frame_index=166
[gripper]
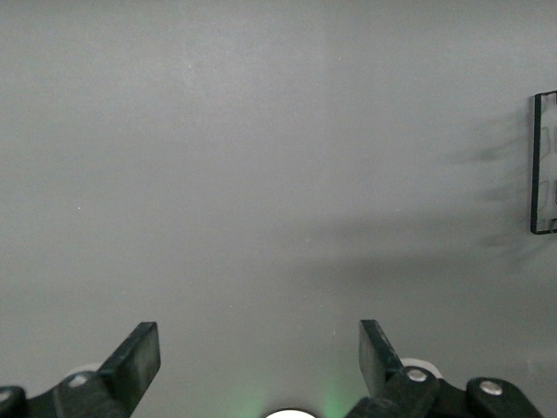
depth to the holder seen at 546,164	541 mm
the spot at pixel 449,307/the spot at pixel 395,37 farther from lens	The spot at pixel 449,307
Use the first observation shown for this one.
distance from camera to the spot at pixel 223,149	552 mm
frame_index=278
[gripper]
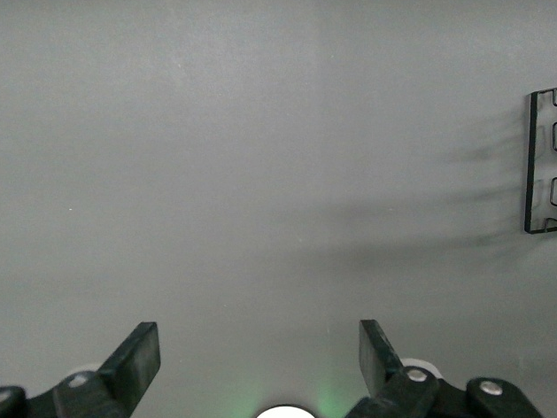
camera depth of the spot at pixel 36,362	651 mm
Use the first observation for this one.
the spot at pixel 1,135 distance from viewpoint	558 mm
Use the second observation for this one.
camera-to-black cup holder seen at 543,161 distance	534 mm
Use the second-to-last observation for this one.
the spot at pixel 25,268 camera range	606 mm
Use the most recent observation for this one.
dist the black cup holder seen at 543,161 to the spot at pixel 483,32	223 mm
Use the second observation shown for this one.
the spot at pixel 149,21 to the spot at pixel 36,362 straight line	647 mm
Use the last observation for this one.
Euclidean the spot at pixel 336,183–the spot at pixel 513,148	282 mm
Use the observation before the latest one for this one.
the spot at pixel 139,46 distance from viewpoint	523 mm
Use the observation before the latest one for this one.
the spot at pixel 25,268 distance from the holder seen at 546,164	897 mm
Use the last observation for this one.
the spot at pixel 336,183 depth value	552 mm
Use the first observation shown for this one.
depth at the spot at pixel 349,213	568 mm
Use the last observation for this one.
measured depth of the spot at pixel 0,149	553 mm
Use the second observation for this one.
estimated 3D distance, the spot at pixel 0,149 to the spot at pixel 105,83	209 mm
